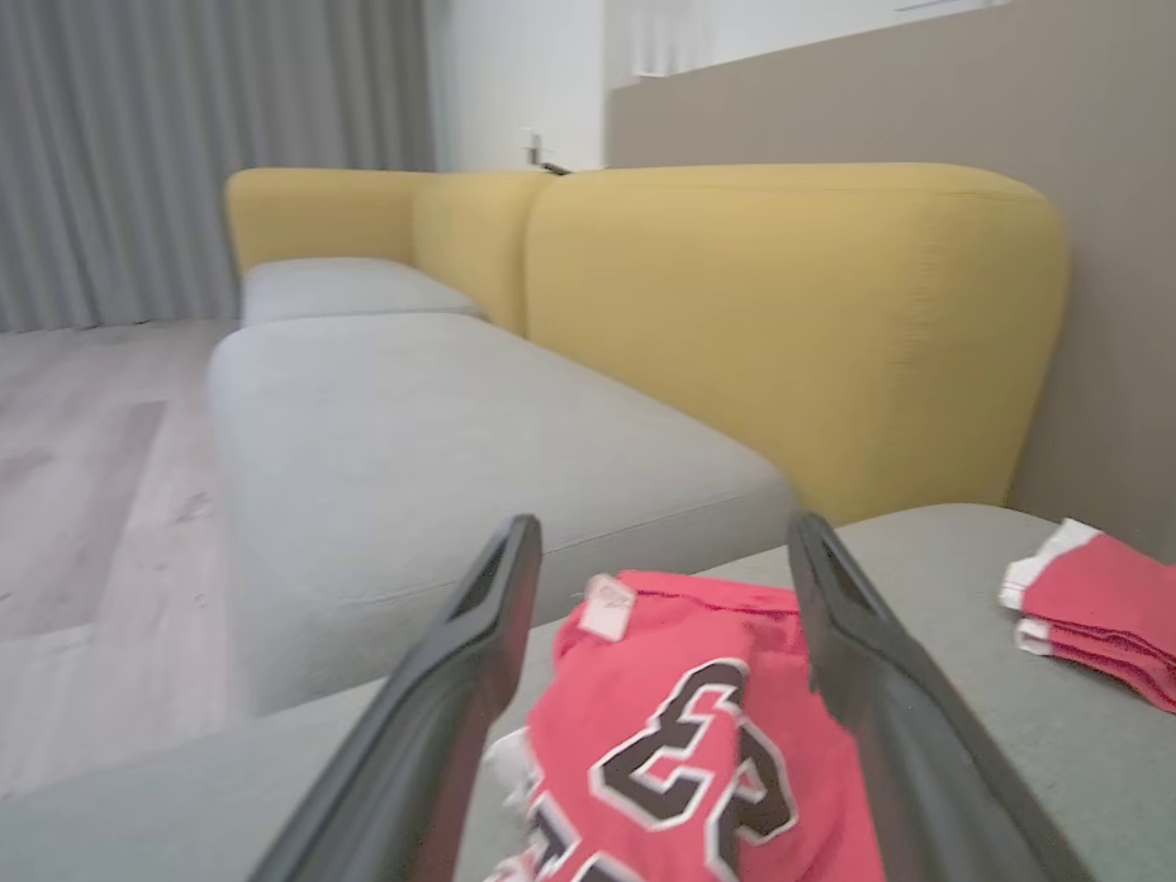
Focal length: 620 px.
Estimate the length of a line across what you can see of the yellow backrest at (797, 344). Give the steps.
True size ≈ 42.6 cm
Edges: (795, 165), (799, 494)
Size in the image = sqrt((799 - 795)^2 + (494 - 165)^2) = 329 px
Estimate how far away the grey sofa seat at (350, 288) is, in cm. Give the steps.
True size ≈ 56.9 cm
Edges: (244, 292), (449, 286)
Size in the image = sqrt((449 - 244)^2 + (292 - 286)^2) = 205 px
Depth = focal length * true size / size in the image = 620 * 56.9 / 205 = 172.1 cm
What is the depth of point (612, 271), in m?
1.122
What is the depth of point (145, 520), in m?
1.193
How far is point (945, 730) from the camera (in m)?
0.064
